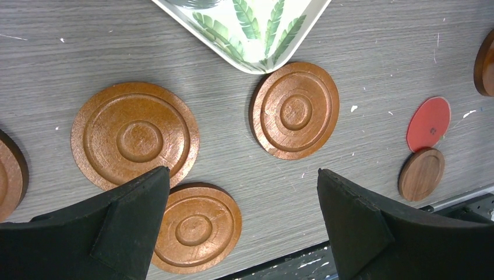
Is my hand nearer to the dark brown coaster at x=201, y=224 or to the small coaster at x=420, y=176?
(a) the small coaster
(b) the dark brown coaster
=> (b) the dark brown coaster
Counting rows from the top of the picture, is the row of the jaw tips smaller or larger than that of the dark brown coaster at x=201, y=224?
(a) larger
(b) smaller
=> (b) smaller
